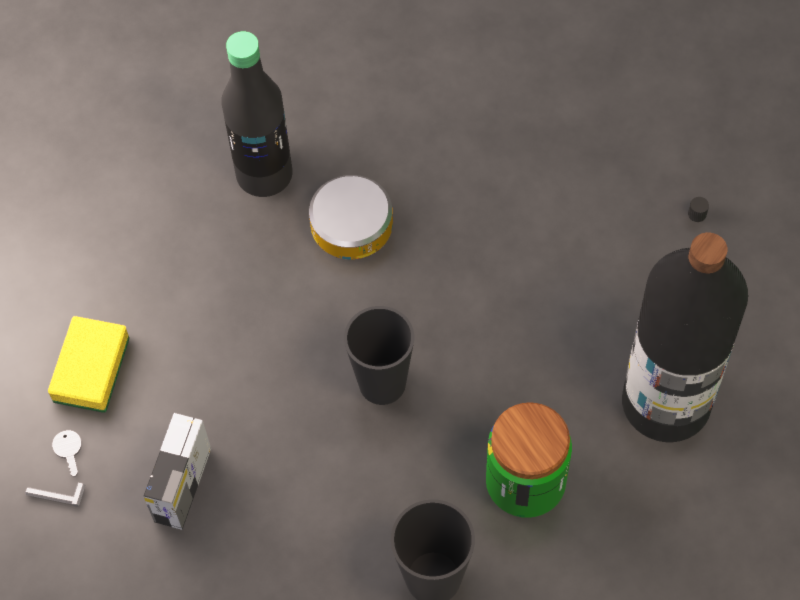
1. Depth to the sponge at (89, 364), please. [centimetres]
175
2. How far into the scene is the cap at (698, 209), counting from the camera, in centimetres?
182
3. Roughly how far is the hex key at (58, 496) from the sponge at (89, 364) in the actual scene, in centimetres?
13
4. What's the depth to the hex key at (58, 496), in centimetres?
171
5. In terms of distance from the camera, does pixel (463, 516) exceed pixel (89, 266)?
no
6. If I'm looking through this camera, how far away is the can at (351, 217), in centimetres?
181
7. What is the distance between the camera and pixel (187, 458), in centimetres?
165
